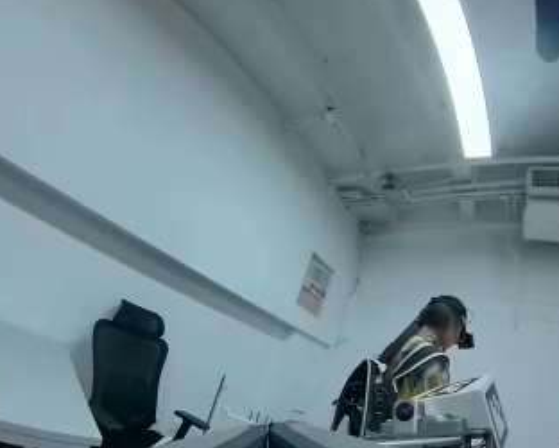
What is the Euclidean distance between the surface at 434,291 and the surface at 120,323? A rough figure will do.
=> About 2.7 metres.
What is the Euclidean distance between the surface at 439,194 and the surface at 31,336? A rough figure will do.
=> About 3.3 metres.
What is the Euclidean distance between the surface at 468,233 and the surface at 133,436? A rough figure will do.
=> About 3.5 metres.
How far does the surface at 364,346 lie from the point of view of this shot? A rough figure will do.
=> About 2.5 metres.
Could you estimate how far the surface at 31,336 is from the camera? A rough figure will do.
=> About 1.0 metres.
Compute the depth of the surface at 439,194 in camera coordinates. A rough figure will do.
=> About 2.5 metres.
what is distance of the surface at 434,291 to the camera
A rough figure will do.
=> About 2.5 metres.
